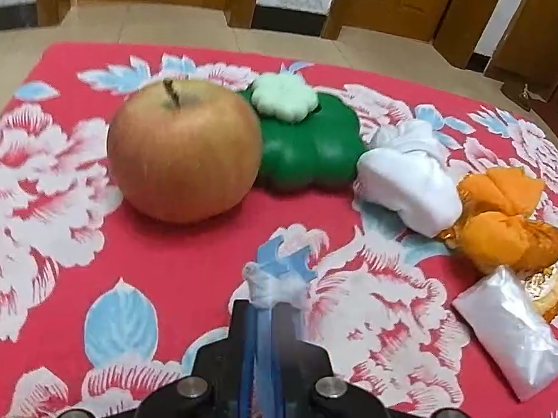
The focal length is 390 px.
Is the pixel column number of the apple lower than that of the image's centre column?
Yes
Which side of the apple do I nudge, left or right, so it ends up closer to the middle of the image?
Left
